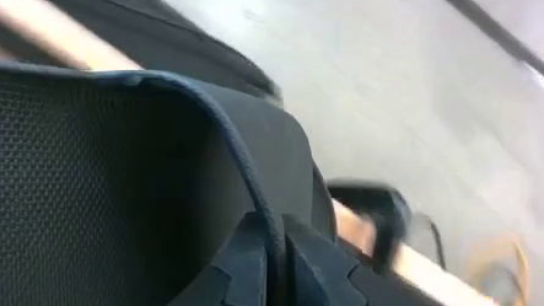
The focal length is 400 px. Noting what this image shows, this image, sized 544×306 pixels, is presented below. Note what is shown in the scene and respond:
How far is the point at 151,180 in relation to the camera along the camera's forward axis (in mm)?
124

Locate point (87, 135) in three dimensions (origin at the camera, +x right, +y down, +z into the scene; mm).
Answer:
(-52, -5, 109)

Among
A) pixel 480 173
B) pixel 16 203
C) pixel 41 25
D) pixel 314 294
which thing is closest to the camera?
pixel 314 294

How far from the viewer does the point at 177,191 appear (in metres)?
0.131

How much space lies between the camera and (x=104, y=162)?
112 millimetres

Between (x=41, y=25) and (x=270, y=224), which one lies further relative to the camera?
(x=41, y=25)

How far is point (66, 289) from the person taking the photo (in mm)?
108

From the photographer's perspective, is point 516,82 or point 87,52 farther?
point 516,82

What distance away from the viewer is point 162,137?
0.123m

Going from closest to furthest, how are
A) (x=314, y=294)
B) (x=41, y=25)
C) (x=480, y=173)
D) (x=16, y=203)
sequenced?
(x=314, y=294), (x=16, y=203), (x=41, y=25), (x=480, y=173)

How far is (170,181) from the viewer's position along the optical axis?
0.128 m

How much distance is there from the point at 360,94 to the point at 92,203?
3.364 feet

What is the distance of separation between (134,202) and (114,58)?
162 mm

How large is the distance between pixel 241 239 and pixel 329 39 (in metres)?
1.038

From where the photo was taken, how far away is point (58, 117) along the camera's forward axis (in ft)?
0.340

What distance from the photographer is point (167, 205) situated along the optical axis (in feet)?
0.423

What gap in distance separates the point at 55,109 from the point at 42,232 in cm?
3.3

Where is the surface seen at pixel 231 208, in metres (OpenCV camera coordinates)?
(-0.015, 0.019, 0.139)

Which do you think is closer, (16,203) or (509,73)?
(16,203)

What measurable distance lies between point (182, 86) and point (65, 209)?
48mm

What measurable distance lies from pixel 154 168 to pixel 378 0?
3.729 ft

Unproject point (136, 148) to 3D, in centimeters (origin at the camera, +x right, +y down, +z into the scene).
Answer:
(-4.1, -0.2, 11.9)

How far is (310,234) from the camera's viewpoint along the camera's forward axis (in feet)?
0.296
